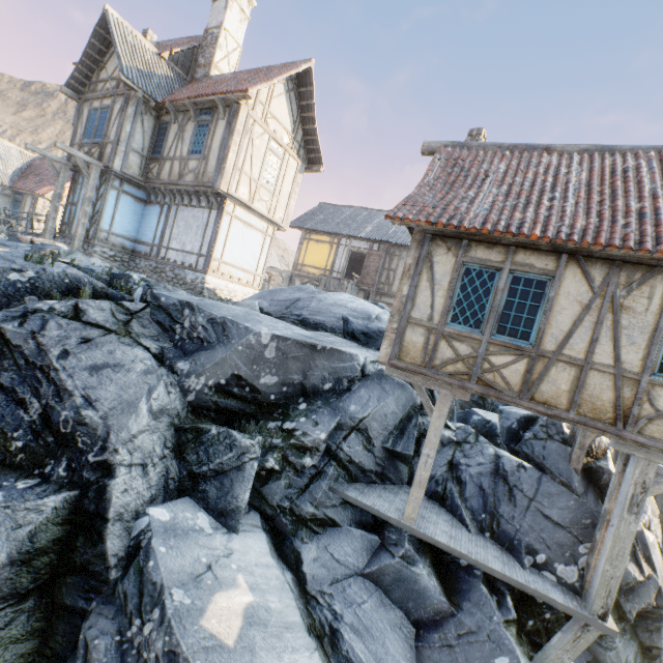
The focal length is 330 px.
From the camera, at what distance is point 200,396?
704cm

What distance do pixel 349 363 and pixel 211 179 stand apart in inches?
333

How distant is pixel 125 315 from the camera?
268 inches

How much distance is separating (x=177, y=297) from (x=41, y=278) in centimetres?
261

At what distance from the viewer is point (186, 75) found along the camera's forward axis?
16.2m

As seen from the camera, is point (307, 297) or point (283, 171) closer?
point (307, 297)

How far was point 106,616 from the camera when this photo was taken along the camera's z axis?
16.2 ft

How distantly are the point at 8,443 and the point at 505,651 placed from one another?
8.98 metres

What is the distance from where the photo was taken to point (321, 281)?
19.3 metres

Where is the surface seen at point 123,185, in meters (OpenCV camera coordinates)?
(-8.55, -5.99, 13.65)

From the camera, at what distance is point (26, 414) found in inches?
221

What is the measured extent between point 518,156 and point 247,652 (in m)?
11.3

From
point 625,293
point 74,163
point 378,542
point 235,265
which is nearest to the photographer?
point 625,293

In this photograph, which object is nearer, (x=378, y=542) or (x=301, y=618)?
(x=301, y=618)

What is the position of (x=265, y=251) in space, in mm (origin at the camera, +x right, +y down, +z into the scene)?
(-2885, -3521, 14539)

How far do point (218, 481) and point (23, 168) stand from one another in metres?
29.4

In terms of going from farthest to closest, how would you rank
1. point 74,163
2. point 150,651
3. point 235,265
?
point 74,163 > point 235,265 > point 150,651

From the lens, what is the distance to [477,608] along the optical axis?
6168mm

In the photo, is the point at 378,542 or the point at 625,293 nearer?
the point at 625,293

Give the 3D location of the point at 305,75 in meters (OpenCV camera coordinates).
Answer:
(-1.04, -10.14, 13.11)

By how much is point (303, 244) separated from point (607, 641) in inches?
834

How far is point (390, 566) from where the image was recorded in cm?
682

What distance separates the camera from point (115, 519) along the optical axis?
5.29 meters
